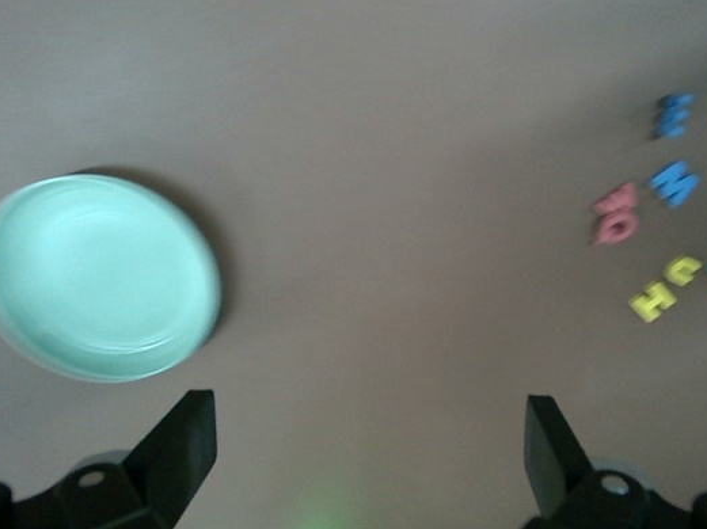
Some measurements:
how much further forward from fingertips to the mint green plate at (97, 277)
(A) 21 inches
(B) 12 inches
B
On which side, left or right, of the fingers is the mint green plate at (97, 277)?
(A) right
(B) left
B
